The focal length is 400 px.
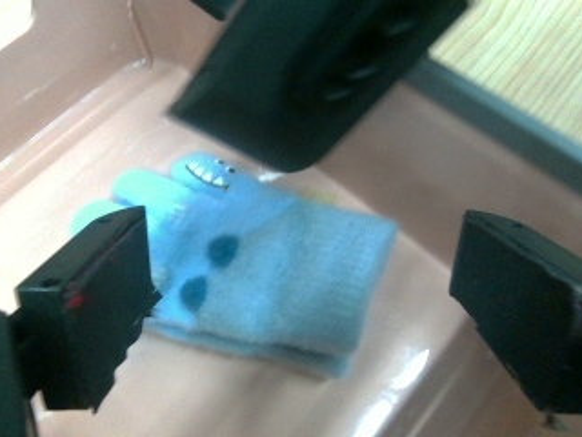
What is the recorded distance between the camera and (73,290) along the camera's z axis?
0.064 metres

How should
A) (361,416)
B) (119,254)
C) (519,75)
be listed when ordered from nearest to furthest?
(119,254), (361,416), (519,75)

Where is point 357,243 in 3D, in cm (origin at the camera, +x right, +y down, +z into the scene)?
(2.5, 0.9, 15.3)

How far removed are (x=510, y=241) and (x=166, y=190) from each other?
0.138 meters

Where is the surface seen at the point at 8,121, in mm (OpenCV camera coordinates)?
(-145, -50, 192)

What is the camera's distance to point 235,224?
6.46 inches

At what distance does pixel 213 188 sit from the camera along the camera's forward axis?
175 millimetres

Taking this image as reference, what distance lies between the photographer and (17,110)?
0.193m

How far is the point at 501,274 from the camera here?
3.30 inches

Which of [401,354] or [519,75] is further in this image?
[519,75]

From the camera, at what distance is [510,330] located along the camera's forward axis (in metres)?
0.082

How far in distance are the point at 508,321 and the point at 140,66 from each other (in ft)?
0.743

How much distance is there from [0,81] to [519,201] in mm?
226

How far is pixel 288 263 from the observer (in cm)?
15.3

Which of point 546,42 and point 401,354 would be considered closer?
point 401,354

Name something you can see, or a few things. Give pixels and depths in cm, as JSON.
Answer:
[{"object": "light blue knit glove", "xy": [271, 264], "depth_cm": 15.4}]

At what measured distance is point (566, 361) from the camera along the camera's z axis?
0.069m

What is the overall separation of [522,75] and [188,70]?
0.189 metres
